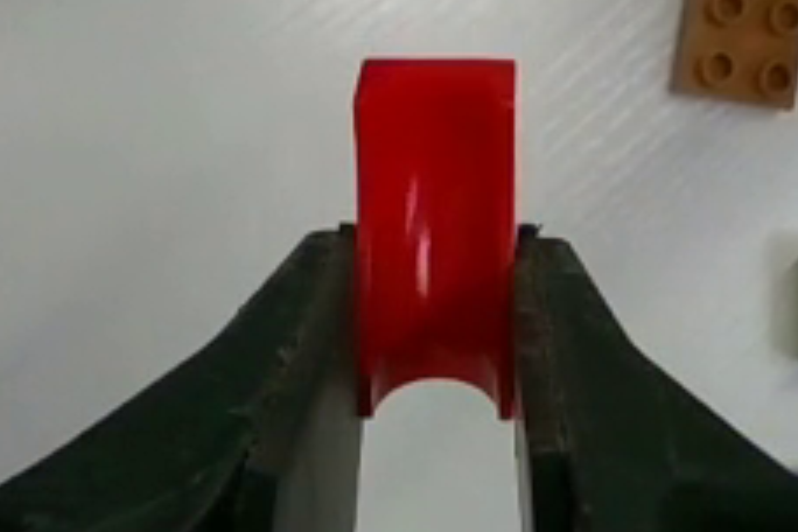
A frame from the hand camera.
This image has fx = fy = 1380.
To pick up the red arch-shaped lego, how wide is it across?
0.6 inches
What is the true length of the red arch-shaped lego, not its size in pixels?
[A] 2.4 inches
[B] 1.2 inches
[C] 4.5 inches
B
